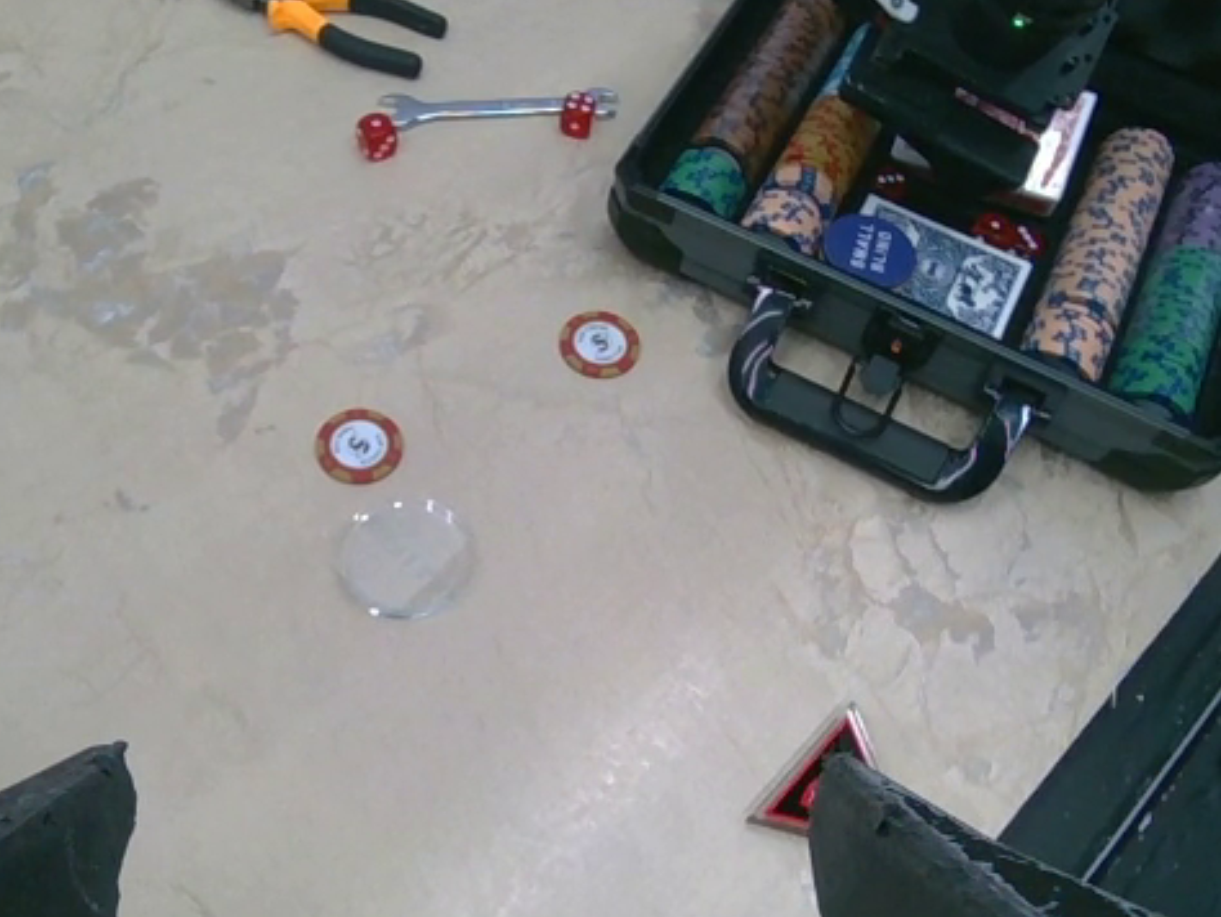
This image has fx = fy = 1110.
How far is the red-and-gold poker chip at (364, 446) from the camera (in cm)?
50.9
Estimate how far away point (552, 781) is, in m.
0.453
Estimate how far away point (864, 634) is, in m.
0.494
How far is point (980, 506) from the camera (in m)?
0.530
